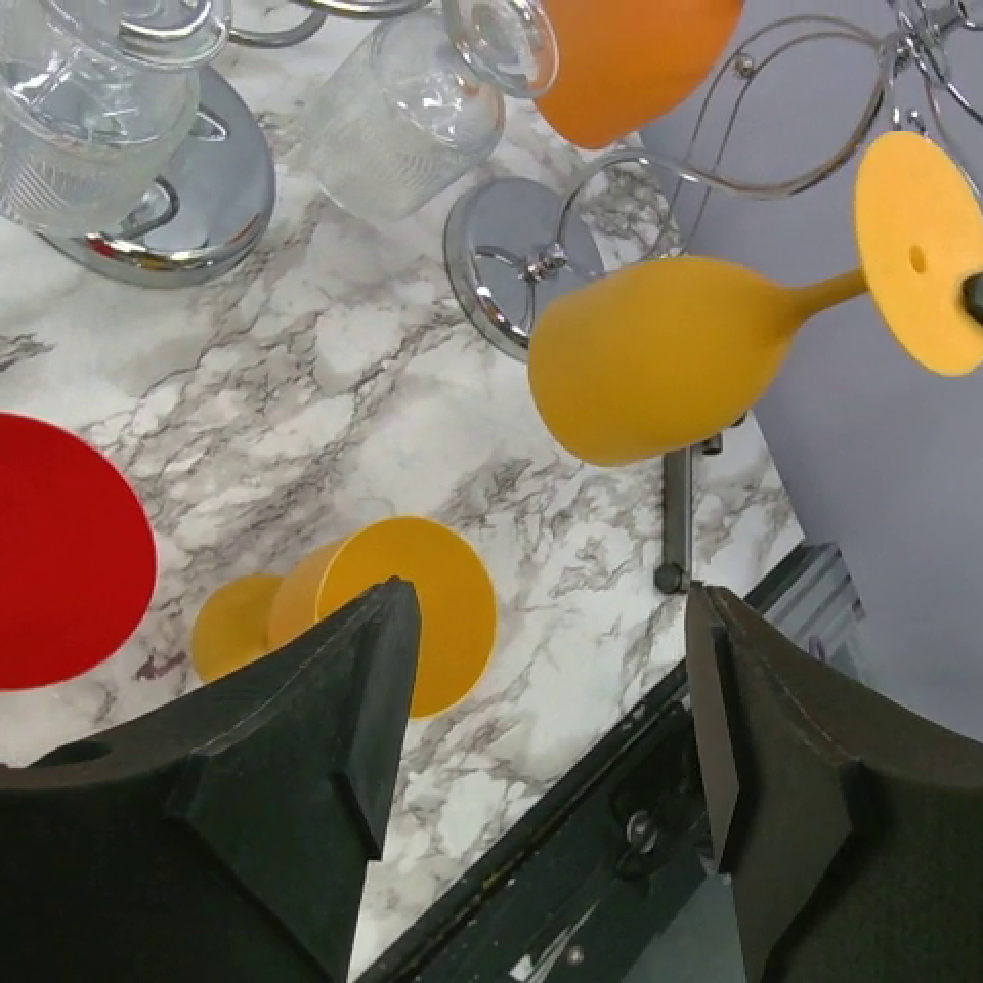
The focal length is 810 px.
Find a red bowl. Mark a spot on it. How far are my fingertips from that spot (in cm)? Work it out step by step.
Where the fingertips would meet: at (550, 603), depth ≈ 14.9 cm
Red bowl: at (39, 547), depth ≈ 28.1 cm
Forward = object depth − fingertip depth = 28.1 − 14.9 = 13.2 cm
Right of the fingertips ≈ -18.7 cm
Down from the fingertips ≈ -0.2 cm
Straight-line distance = √(forward² + right² + down²) = √(13.2² + (-18.7)² + (-0.2)²) = 22.9 cm
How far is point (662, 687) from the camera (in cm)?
65.4
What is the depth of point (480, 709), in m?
0.534
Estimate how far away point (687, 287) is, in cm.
30.2
